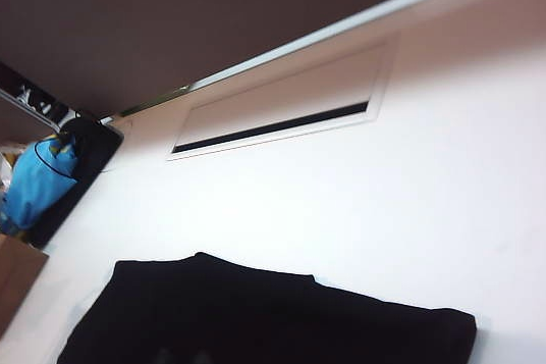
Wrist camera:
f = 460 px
In a top-bottom mirrored copy of this photo, which side shows the blue cloth at (42, 180), right or left?
left
Which half of the photo would a careless crop have to discard to lose the blue cloth at (42, 180), right or left?
left
